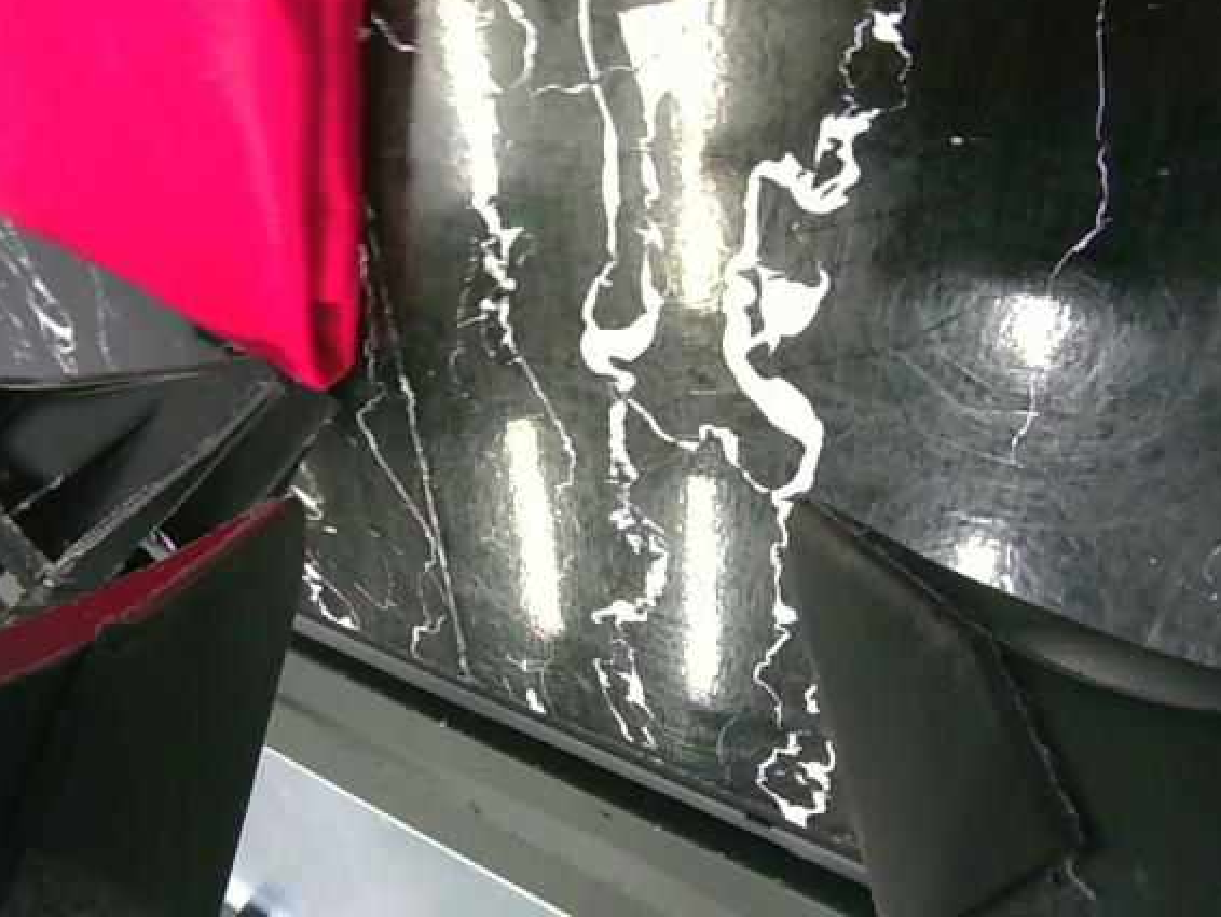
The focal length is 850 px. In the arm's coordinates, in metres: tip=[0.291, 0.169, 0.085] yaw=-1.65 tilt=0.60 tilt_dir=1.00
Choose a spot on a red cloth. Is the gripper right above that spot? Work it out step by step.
Red cloth: pixel (108, 63)
Going straight down, the gripper lands at: (708, 332)
Gap right in the image: about -0.157 m
Gap up in the image: about 0.053 m
Image right, in the arm's axes = (cos(yaw), sin(yaw)) = (cos(-1.65), sin(-1.65)) = (-0.079, -0.997)
Image up, in the arm's axes = (-sin(yaw), cos(yaw)) = (0.997, -0.079)
Move = gap right * image right + gap up * image up = -0.157 * (-0.079, -0.997) + 0.053 * (0.997, -0.079) = (0.065, 0.152) m
Target = tip + move = (0.291, 0.169) + (0.065, 0.152) = (0.356, 0.321) m
Distance to move = sqrt(0.065^2 + 0.152^2) = 0.165 m
Lined up (within 0.02 m)? 0.165 >= 0.02, so no
